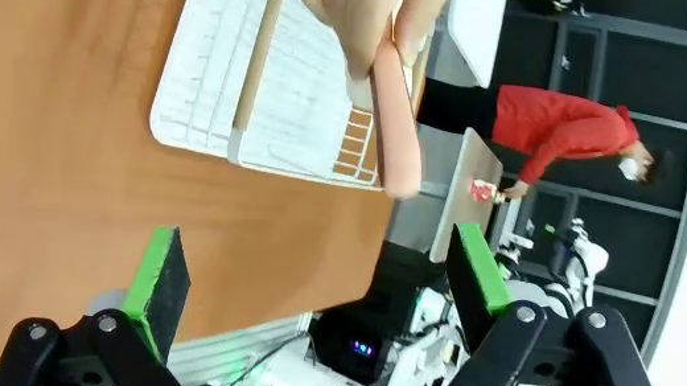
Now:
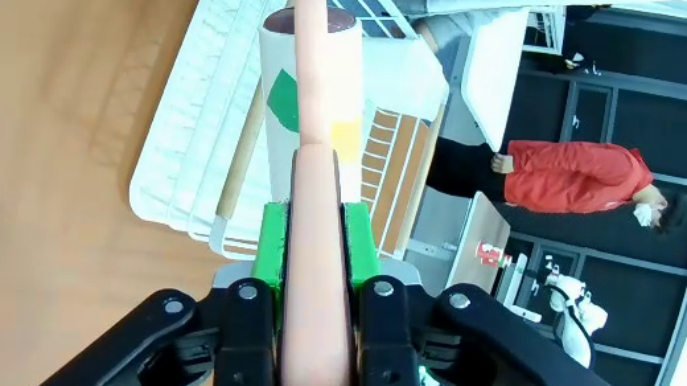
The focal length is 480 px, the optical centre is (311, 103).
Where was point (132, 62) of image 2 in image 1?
[149, 1]
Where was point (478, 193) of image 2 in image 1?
[469, 129]
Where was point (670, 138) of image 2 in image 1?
[659, 80]
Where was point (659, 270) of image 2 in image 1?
[652, 211]
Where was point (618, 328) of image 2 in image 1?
[616, 269]
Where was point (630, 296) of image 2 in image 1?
[625, 238]
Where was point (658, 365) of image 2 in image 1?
[653, 306]
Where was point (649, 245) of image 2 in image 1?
[640, 185]
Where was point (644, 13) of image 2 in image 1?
out of view
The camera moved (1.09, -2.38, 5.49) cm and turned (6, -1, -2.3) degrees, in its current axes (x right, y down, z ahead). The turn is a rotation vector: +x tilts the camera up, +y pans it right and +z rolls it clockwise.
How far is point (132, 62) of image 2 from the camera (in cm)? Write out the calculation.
Same point in image 1: (149, 1)
Lens distortion: too large to triangulate
Depth ≈ 42.7 cm
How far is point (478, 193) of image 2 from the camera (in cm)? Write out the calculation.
Same point in image 1: (469, 129)
Lens distortion: too large to triangulate
Depth ≈ 194.3 cm
